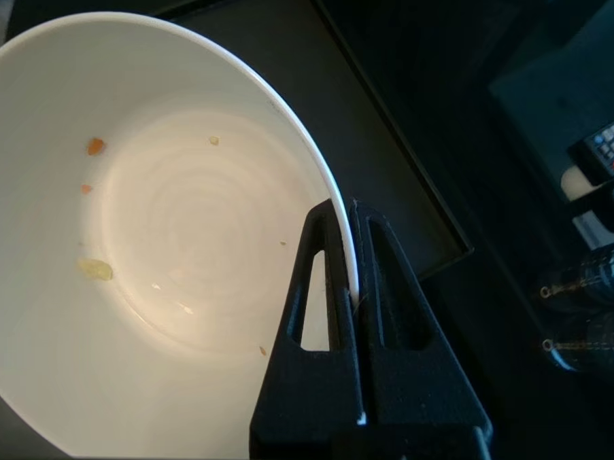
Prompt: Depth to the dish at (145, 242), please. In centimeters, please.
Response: 16.6 cm.

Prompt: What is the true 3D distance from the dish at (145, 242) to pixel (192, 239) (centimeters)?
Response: 1.8 cm.

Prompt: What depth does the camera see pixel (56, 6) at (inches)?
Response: 17.9 in.

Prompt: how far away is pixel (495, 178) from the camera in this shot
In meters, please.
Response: 0.437 m.

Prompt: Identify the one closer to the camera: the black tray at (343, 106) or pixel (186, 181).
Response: Pixel (186, 181).

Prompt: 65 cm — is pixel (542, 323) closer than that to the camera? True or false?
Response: True.

